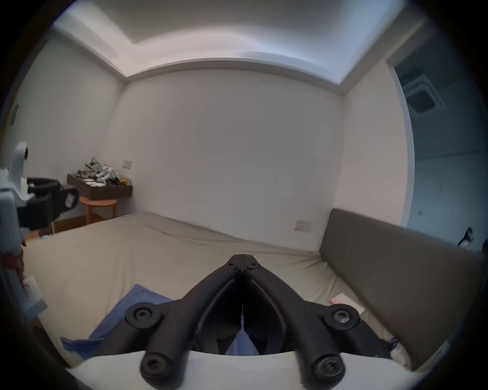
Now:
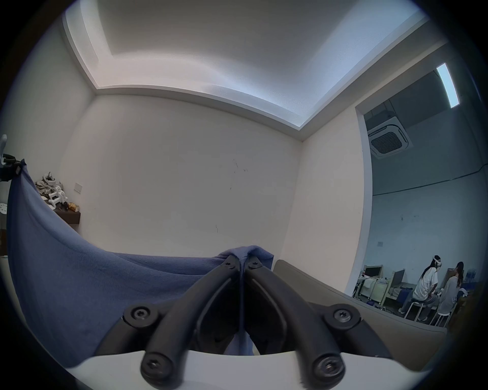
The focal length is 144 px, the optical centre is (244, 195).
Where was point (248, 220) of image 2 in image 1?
[303, 168]
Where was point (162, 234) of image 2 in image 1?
[222, 188]
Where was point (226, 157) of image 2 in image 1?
[275, 111]
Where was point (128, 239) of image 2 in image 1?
[186, 199]
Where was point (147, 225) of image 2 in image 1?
[206, 181]
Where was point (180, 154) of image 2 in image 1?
[231, 113]
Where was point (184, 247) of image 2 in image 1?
[244, 198]
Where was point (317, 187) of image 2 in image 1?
[364, 134]
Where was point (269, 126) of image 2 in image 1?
[310, 83]
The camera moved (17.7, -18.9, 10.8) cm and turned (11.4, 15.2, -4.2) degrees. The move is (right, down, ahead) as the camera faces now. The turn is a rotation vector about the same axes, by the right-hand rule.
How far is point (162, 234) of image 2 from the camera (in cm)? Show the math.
Match in image 1: (222, 188)
Lens distortion: too large to triangulate
Depth ≈ 115.3 cm
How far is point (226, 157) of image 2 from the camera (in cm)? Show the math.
Match in image 1: (275, 111)
Lens distortion: too large to triangulate
Depth ≈ 137.7 cm
